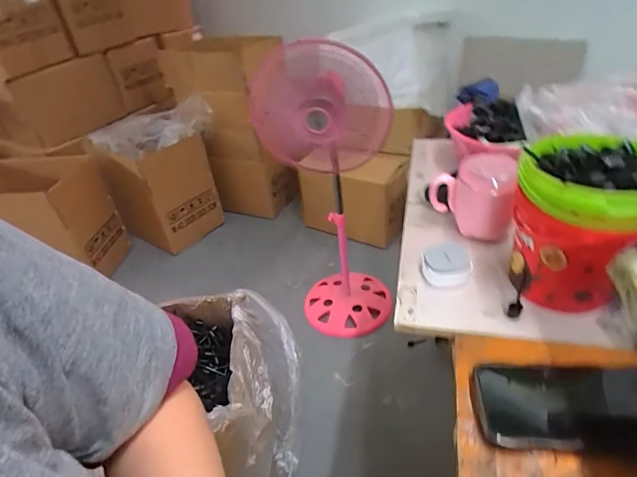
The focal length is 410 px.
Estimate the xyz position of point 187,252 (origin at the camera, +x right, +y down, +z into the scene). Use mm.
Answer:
(-553, 59, 1763)

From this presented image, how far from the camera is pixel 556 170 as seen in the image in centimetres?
38.2

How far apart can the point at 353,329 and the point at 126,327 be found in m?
1.143

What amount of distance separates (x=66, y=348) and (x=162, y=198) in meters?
1.618

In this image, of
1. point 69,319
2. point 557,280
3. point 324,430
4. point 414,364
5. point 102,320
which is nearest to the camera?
point 69,319

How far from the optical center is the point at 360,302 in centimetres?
139.6

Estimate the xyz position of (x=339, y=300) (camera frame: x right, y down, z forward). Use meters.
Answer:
(0.073, 0.215, 1.419)

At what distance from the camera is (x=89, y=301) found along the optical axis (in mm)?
226

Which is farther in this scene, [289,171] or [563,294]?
[289,171]

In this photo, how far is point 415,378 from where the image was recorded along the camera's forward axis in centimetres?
115.8

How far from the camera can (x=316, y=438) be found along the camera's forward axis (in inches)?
41.85

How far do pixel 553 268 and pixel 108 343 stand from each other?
0.391 meters

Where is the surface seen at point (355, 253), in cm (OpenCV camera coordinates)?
(15.8, 6.3, 175.8)

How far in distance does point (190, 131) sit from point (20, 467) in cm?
179.7

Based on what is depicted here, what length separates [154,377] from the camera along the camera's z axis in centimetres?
26.0

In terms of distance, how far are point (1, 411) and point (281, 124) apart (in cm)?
96.8

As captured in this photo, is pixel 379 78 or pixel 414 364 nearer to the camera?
pixel 379 78

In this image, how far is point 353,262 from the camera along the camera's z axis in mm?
1782

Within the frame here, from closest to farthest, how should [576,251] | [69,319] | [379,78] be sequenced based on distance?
[69,319] → [576,251] → [379,78]

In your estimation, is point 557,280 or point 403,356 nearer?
point 557,280

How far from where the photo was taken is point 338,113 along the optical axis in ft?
3.163

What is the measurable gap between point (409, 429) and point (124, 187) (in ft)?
4.733

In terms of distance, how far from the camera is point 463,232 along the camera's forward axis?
0.559 m
